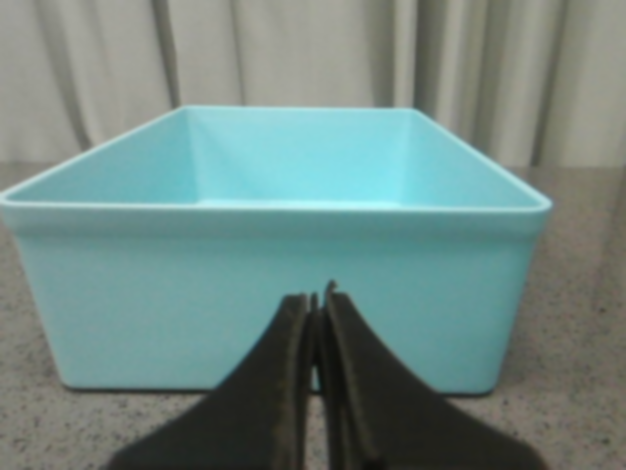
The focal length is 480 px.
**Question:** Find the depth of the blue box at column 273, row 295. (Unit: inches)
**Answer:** 8.5 inches

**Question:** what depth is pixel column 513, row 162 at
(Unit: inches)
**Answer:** 27.5 inches

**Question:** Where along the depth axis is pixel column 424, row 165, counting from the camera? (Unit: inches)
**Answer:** 16.4 inches

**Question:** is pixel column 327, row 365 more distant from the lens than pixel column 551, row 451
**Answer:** No

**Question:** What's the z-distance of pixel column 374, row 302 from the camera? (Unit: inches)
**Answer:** 8.5 inches

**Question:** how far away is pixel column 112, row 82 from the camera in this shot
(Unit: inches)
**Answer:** 25.3 inches

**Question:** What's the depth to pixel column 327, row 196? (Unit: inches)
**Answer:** 20.3 inches

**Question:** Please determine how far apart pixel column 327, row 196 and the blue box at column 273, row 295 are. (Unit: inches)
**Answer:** 12.2 inches

